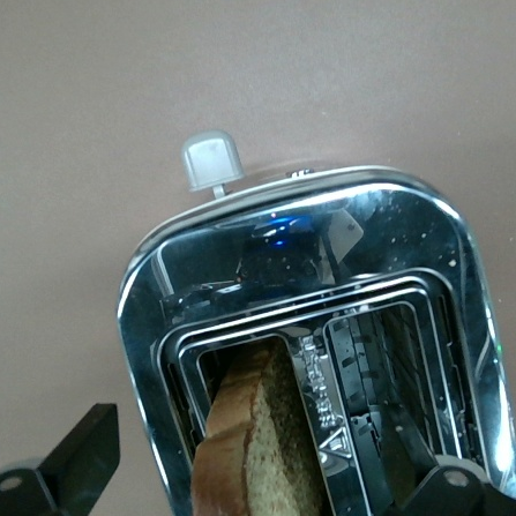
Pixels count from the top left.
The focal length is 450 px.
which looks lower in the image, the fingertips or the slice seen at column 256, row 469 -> the slice seen at column 256, row 469
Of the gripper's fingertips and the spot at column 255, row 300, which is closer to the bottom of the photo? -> the gripper's fingertips
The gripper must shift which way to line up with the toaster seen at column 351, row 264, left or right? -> right
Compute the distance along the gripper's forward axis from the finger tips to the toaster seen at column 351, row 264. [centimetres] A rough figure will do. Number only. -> 1
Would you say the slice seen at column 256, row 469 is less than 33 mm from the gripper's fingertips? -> yes
